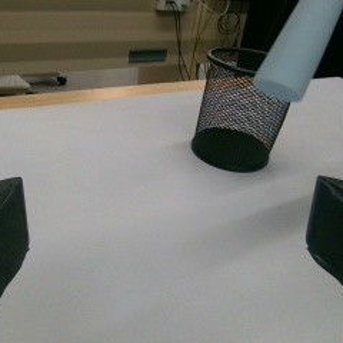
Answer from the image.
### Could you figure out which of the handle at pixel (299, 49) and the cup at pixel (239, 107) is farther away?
Comparing how far the handle at pixel (299, 49) and the cup at pixel (239, 107) are from the camera, the farther is the cup.

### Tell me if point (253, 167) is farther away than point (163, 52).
No.

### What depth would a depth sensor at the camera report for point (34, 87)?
Looking through the camera, point (34, 87) is about 1868 mm away.

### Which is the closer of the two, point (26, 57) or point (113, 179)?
For point (26, 57) versus point (113, 179), closer to the camera is point (113, 179).

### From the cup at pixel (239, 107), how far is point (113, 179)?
As the crow flies, the cup at pixel (239, 107) to point (113, 179) is 127 mm.

